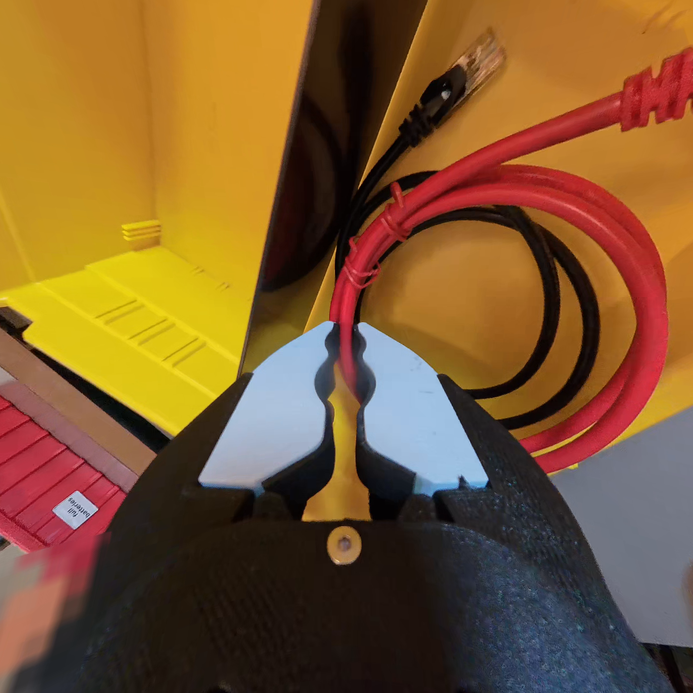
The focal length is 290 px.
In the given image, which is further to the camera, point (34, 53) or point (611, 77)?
point (34, 53)

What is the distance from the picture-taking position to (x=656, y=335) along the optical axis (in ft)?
0.279

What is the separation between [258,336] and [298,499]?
2.90 inches

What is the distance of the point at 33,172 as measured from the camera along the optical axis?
13.9cm

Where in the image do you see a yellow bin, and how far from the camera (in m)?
(469,318), 0.158 m

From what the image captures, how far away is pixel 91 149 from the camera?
0.153 m

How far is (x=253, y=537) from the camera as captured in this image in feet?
0.166

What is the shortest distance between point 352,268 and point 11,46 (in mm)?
158

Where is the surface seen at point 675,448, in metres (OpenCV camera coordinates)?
(0.178, 0.055, 0.157)

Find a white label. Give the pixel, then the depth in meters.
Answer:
[75, 510], 0.396 meters

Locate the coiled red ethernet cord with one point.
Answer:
(651, 307)

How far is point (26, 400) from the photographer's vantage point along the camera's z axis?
380 mm

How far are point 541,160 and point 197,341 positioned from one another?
192 millimetres

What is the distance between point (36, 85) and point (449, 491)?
22.0 cm

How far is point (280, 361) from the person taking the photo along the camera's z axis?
0.328 ft

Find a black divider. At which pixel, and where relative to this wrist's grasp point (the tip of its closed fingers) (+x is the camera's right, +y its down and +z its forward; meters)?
(330, 131), offset (-0.005, -0.058, -0.054)

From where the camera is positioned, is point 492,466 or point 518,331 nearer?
point 492,466

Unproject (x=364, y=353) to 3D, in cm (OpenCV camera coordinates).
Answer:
(0.6, 0.3, 10.5)

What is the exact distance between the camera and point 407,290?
0.535ft

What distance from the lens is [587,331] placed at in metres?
0.120

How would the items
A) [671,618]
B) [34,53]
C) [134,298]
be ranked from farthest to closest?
[671,618] > [134,298] > [34,53]
